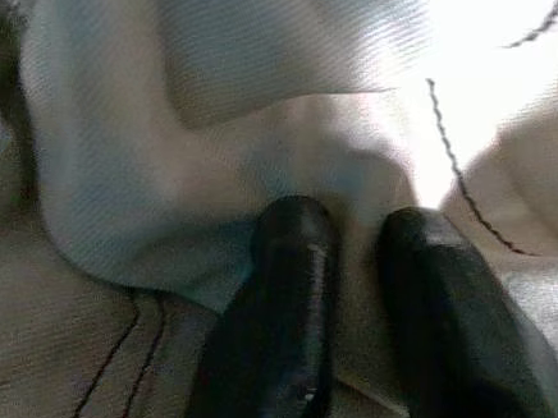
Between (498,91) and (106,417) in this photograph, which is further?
(498,91)

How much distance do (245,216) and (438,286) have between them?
38mm

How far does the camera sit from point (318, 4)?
86 mm

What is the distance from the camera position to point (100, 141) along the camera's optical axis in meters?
0.084

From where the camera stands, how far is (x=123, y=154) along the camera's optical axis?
8.5cm

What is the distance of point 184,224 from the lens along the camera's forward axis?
0.090 m

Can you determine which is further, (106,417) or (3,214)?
(3,214)

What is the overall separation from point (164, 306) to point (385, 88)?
5.7 cm

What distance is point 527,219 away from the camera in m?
0.108

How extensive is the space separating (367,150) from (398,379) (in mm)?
41

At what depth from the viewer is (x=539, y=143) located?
109 millimetres

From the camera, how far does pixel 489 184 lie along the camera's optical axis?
0.358 feet

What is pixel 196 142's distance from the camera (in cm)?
9.2

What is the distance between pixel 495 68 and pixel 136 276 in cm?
8.2

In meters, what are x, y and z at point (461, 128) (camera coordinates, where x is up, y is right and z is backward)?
(0.017, 0.038, -0.106)

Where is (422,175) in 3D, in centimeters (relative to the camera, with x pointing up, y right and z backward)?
(0.7, 2.8, -10.1)

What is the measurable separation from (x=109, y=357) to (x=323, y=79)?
59 mm

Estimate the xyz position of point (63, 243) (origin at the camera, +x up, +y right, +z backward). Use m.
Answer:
(-0.006, -0.036, -0.091)

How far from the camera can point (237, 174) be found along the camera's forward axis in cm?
9.3

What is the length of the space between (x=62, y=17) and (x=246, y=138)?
0.115 feet
